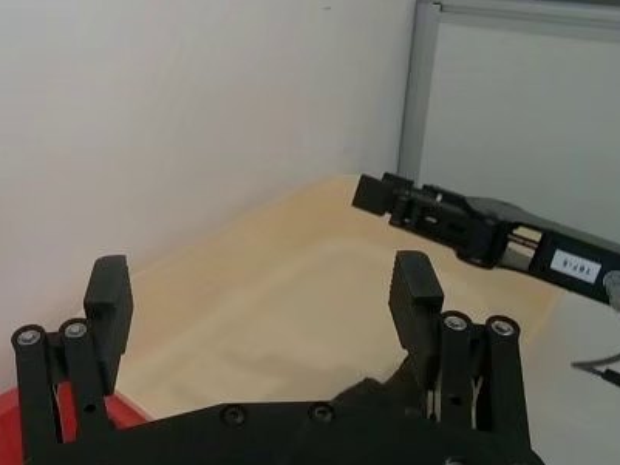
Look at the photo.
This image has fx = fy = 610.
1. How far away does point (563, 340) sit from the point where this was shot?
I'd estimate 635 millimeters.
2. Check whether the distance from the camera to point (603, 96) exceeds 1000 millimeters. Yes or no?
no
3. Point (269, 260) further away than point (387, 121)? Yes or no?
no
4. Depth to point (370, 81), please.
Around 726 millimeters.
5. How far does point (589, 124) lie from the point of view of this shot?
It's about 704 millimeters away.
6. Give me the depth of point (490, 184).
Depth: 790 millimeters.
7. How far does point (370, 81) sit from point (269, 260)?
~258 millimeters
